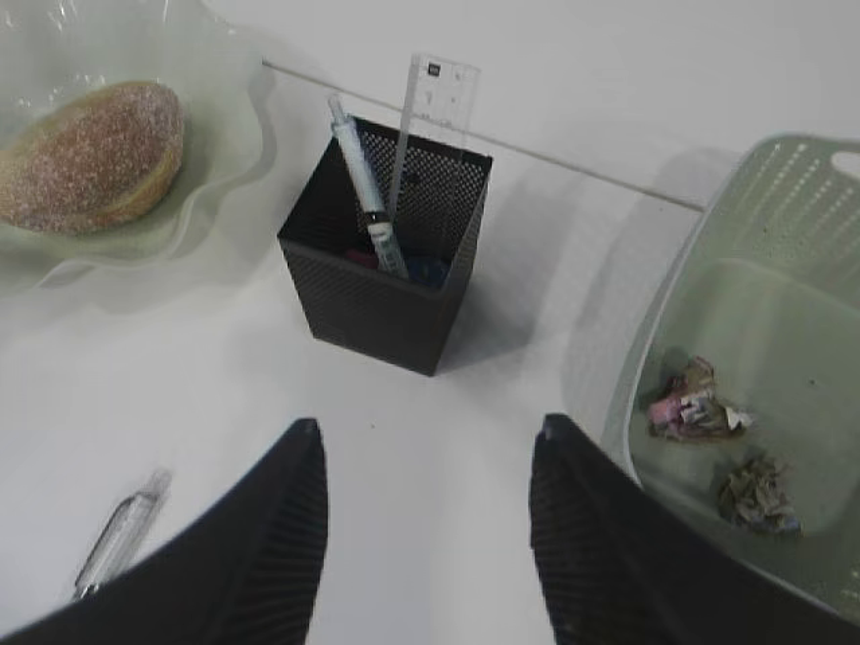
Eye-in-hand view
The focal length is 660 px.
**Question:** Which way is the silver pen at column 124, row 531 from the fingertips, left or right, and how far, in centimetres? Use signs: + is right.
**Answer:** -13.9

**Question:** Relative to where the hand is now, is the basket at column 378, row 315 left or right?
**Answer:** left

**Question:** Along the approach axis only, how far from the fingertips to the basket at column 378, row 315, in centimetres?
**Answer:** 17.1

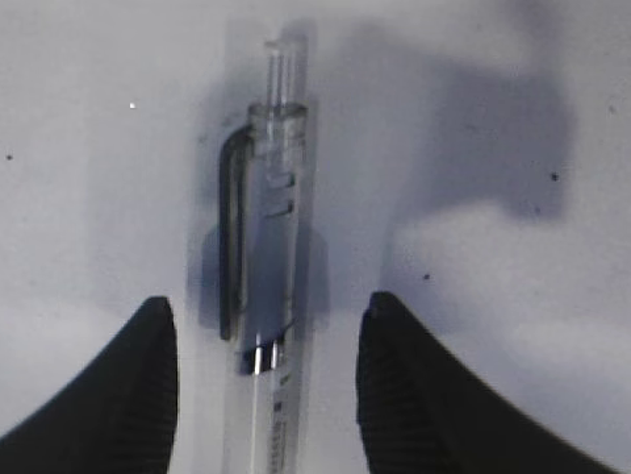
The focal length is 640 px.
**Question:** Along the approach axis only, how far from the fingertips to the silver pen at column 262, row 157, in centimetres?
**Answer:** 1.0

